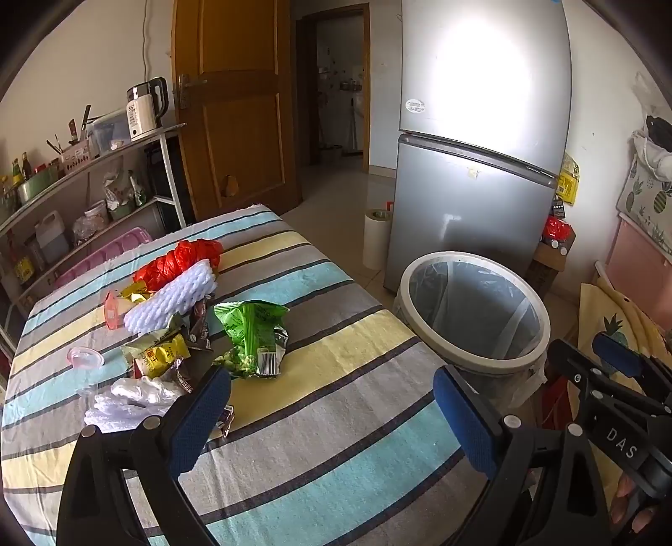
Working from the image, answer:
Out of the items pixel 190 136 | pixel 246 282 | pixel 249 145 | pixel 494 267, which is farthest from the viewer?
pixel 249 145

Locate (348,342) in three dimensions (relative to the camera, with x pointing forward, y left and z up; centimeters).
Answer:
(22.5, -1.3, -4.3)

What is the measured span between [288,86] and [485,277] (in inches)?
61.19

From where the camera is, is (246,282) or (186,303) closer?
(186,303)

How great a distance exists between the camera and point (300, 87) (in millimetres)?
2132

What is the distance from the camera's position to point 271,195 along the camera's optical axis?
4.925ft

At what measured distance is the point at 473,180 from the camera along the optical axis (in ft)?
1.893

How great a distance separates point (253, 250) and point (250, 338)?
19.1 cm

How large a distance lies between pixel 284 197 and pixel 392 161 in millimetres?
1324

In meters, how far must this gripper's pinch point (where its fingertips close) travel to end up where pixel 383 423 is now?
0.077

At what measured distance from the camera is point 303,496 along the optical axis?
0.413ft

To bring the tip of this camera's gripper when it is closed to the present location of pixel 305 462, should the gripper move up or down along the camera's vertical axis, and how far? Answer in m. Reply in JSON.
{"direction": "down", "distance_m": 0.077}

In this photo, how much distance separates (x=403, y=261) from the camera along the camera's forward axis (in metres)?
0.880

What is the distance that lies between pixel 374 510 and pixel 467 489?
0.215 ft

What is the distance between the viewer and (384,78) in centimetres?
175.2

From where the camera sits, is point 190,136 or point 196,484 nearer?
point 196,484

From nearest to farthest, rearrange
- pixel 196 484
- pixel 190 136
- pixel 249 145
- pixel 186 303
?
pixel 196 484
pixel 186 303
pixel 190 136
pixel 249 145

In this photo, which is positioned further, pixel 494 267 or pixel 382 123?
pixel 382 123

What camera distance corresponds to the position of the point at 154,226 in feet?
3.707

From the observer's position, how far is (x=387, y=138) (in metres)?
2.156

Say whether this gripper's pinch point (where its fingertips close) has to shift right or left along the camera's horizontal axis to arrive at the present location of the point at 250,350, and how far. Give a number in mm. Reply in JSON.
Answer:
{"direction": "left", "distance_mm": 63}

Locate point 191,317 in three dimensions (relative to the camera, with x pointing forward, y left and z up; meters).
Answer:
(0.237, 0.146, -0.025)

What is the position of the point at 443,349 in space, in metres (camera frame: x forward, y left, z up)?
(0.262, -0.122, -0.062)

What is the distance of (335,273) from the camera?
0.303 m

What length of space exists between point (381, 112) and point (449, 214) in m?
2.013

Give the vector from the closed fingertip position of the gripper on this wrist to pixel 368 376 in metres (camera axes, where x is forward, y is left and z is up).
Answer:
(0.067, -0.028, -0.031)
